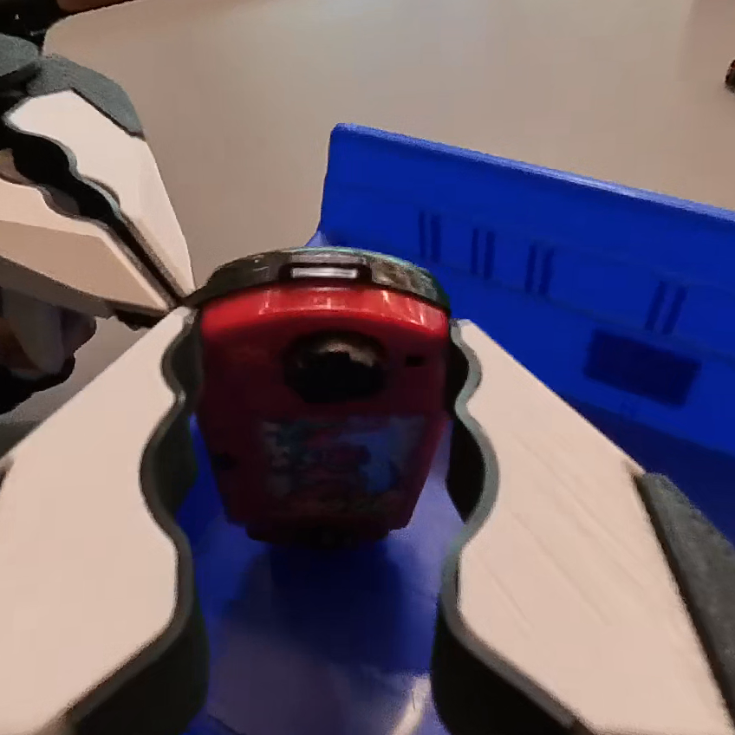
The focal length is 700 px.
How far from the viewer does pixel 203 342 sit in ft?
0.487

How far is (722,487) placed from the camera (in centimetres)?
27.4

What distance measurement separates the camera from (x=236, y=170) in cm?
43.1

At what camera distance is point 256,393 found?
158 millimetres

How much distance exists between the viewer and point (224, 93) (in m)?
0.484

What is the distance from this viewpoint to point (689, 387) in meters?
0.269

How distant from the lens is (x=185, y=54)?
0.524 m

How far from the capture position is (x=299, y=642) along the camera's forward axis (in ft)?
0.830

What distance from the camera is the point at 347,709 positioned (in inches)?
9.37

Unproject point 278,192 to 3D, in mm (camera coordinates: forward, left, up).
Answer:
(414, 54, 102)
